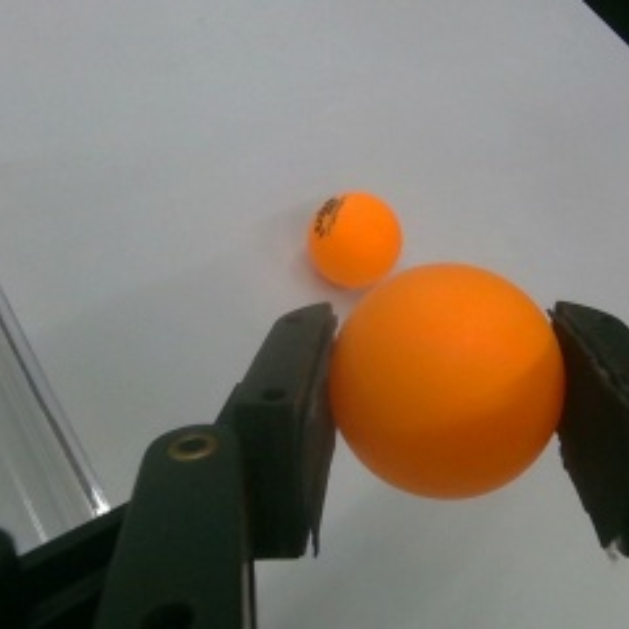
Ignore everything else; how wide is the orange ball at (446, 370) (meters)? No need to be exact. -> About 0.04 m.
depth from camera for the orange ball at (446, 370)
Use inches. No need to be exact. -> 3 in, roughly.
